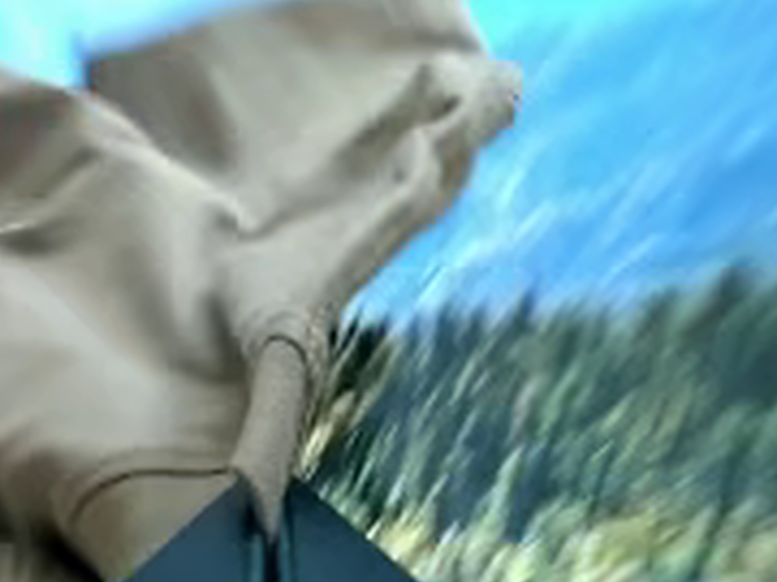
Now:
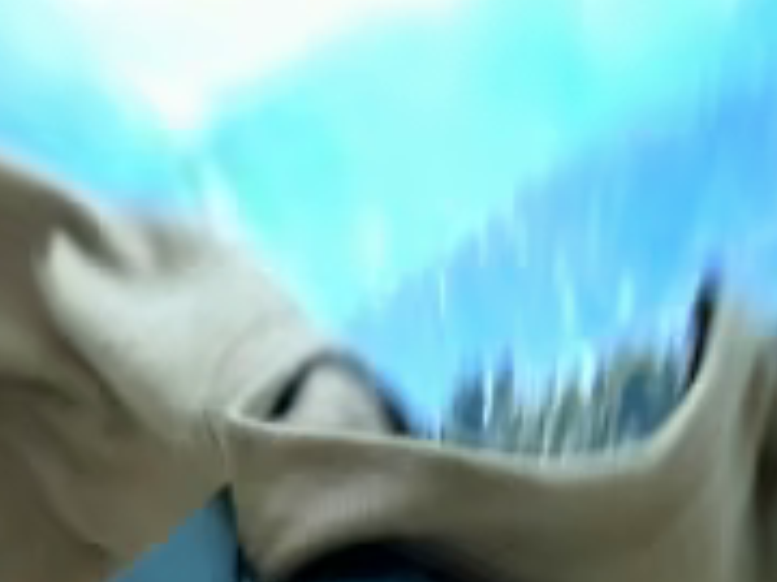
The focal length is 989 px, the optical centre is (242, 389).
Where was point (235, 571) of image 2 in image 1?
on the gripper
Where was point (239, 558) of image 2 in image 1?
on the gripper
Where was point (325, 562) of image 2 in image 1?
on the gripper
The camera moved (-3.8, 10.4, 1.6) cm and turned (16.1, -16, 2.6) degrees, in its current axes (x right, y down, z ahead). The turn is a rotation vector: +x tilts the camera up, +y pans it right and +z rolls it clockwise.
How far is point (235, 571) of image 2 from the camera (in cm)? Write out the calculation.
Same point in image 1: it moves with the camera, so can't triangulate
Estimated depth ~ 13.0 cm
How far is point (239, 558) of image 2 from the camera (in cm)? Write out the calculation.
Same point in image 1: it moves with the camera, so can't triangulate
Estimated depth ~ 13.3 cm
